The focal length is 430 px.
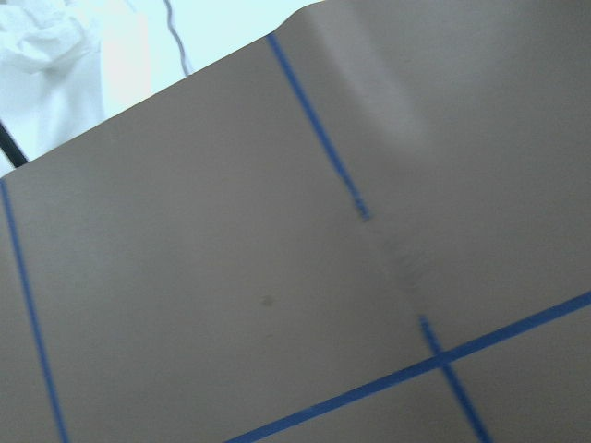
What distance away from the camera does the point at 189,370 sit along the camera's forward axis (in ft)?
1.447

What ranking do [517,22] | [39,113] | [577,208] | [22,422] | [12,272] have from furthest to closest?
1. [39,113]
2. [12,272]
3. [22,422]
4. [517,22]
5. [577,208]

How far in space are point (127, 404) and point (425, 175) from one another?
38.6cm

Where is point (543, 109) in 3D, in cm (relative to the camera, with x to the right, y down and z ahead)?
(23.9, -11.1, 41.4)

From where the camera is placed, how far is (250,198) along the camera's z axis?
465 mm

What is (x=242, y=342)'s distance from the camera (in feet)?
1.423

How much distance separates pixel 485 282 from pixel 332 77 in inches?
10.46

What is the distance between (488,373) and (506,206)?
0.153 meters

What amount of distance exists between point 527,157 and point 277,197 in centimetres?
24.8

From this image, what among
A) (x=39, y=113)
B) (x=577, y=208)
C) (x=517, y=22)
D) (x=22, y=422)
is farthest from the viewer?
(x=39, y=113)

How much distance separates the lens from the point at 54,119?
2.239 ft

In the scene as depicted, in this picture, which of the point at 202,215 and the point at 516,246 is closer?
the point at 516,246

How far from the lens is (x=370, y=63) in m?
0.466

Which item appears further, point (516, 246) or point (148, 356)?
point (148, 356)

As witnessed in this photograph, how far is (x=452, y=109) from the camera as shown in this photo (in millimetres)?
434

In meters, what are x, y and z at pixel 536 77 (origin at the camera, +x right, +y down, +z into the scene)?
(0.236, -0.145, 0.422)

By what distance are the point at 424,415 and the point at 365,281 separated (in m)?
0.129

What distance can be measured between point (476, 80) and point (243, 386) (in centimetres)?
38.5

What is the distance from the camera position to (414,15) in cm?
46.6

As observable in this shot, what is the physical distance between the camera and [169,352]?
0.450m

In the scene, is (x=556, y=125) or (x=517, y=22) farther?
(x=517, y=22)

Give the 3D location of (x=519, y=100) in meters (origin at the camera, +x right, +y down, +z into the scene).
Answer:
(0.219, -0.122, 0.421)

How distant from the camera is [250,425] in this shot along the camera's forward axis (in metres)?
0.415
